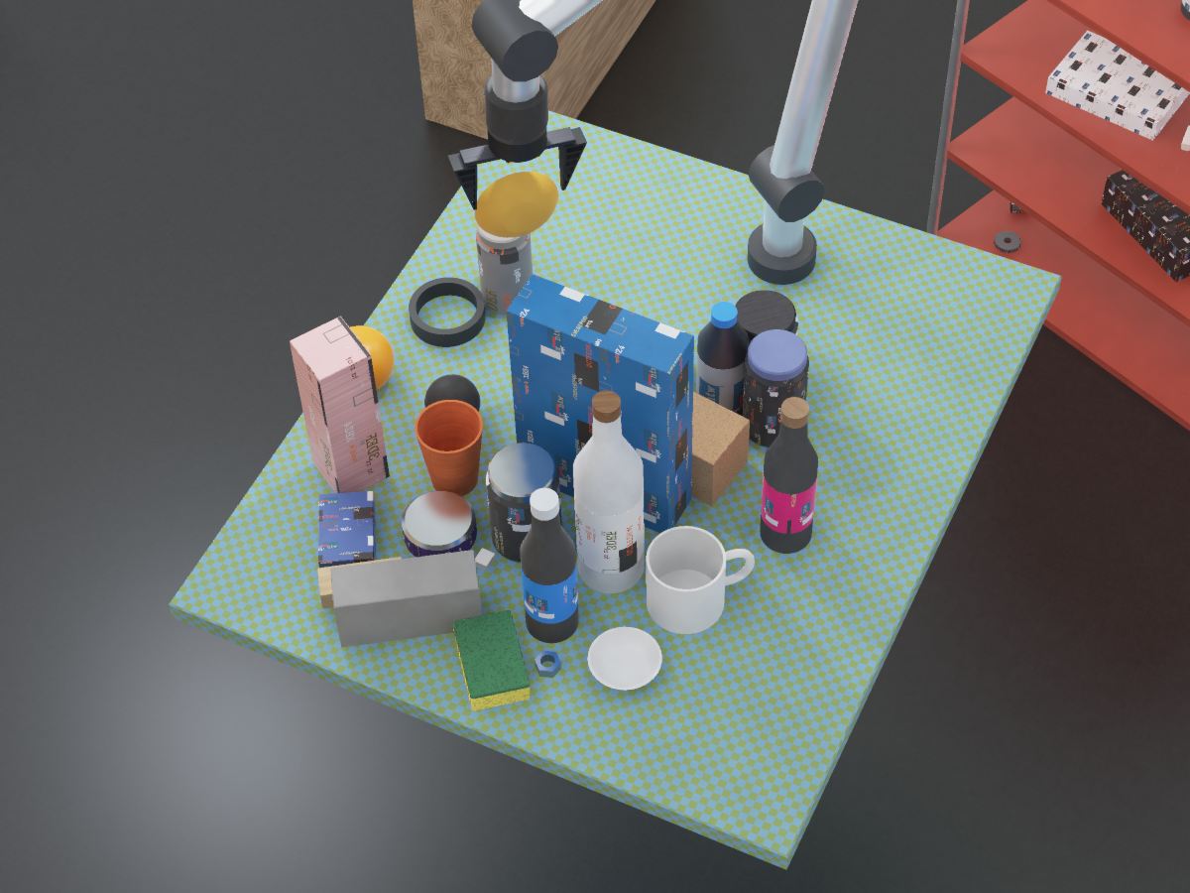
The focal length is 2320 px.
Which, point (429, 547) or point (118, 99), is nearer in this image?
point (429, 547)

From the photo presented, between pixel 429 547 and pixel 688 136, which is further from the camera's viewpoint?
pixel 688 136

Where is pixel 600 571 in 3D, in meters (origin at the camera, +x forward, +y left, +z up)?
(2.599, -0.006, -0.140)

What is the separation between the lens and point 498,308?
2.876 metres

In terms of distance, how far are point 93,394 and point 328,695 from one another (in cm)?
73.8

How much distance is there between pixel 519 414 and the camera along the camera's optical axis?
2.640m

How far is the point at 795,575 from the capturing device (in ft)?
8.666

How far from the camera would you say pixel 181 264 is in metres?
4.072

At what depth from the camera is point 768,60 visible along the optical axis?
14.288ft

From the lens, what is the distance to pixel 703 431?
2.668 metres

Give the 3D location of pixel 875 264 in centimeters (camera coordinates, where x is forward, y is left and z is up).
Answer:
(292.8, -35.4, 23.0)

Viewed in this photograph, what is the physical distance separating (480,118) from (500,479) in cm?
175.3

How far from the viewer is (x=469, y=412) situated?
105.49 inches

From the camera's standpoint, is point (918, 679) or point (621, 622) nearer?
point (621, 622)

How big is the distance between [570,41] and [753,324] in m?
1.505

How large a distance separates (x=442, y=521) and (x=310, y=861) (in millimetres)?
901

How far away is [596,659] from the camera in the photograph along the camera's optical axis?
101.05 inches
